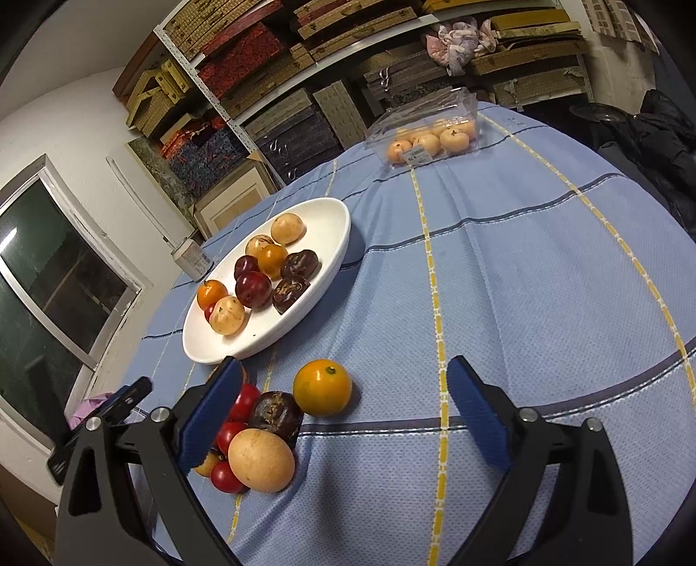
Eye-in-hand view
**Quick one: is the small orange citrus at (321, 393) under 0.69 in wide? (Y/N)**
N

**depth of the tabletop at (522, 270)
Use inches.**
Roughly 6.2 in.

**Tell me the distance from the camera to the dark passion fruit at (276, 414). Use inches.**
6.5 in or so.

